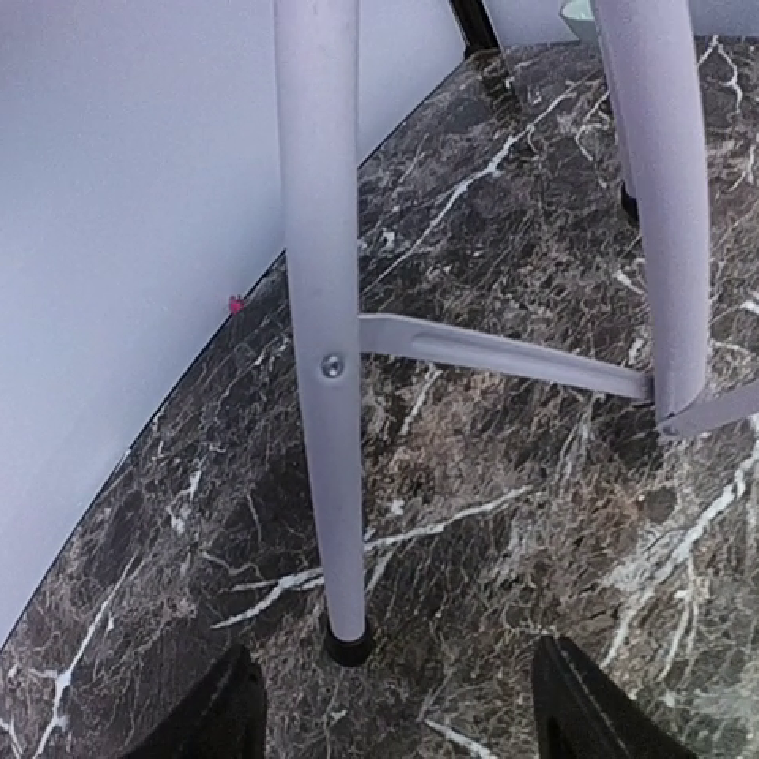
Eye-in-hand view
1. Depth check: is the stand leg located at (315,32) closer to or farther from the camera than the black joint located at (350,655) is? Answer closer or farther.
Closer
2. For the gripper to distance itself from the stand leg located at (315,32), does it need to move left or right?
Right
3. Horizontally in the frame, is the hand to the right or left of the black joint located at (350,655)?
Right
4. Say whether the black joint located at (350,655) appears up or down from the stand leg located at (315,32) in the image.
Down
